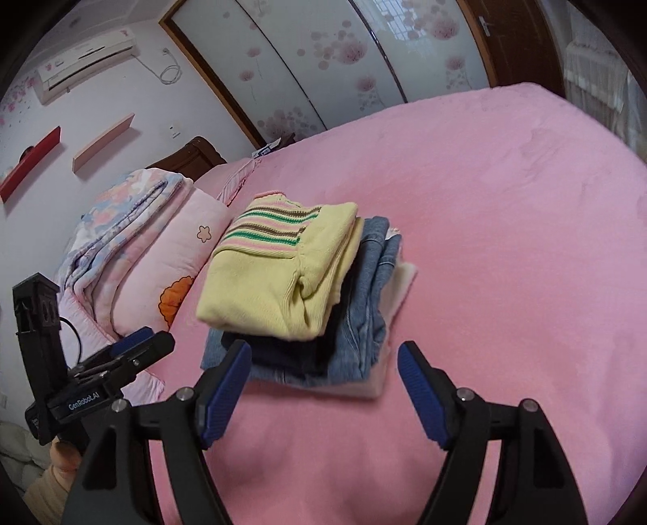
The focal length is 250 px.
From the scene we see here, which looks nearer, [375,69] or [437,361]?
[437,361]

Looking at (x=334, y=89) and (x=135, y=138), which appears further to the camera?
(x=334, y=89)

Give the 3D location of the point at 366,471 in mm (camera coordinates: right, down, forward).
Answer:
(49, 227, 222)

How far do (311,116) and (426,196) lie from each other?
173.8cm

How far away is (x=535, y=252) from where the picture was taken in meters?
0.271

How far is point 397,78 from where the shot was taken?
1.277 metres

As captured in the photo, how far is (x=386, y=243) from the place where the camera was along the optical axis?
32.5cm

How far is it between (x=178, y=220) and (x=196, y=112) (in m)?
1.423

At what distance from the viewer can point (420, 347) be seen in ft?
0.986

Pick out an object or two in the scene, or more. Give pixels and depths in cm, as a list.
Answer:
- sweater (275,279): 24.1 cm

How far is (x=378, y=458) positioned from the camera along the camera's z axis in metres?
0.229

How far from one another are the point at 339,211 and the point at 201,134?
6.165ft

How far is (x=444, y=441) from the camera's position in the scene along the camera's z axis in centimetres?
6.1

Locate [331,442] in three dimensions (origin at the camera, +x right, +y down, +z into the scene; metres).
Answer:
(0.009, 0.213, 0.269)

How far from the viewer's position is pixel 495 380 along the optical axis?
21.9 cm

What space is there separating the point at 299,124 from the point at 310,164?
48.36 inches

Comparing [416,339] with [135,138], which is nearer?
[416,339]

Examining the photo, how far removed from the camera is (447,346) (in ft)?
0.922
